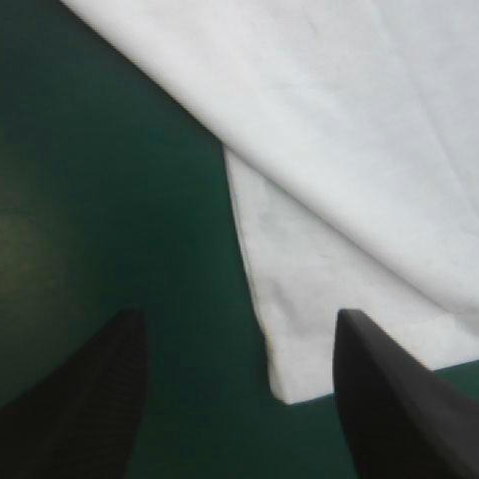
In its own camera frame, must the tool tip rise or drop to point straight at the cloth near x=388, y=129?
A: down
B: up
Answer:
B
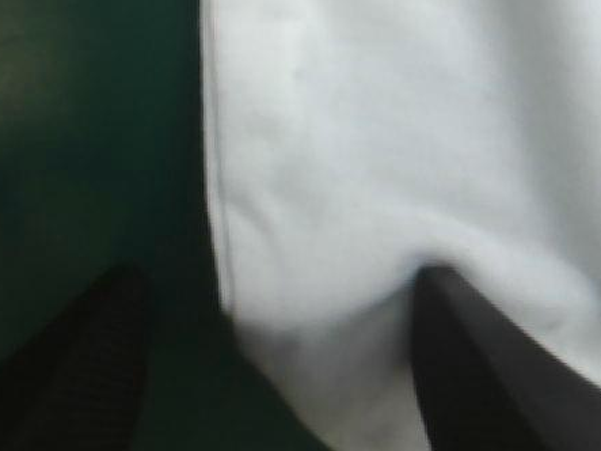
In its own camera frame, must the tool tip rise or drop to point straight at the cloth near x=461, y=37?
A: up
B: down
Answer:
A
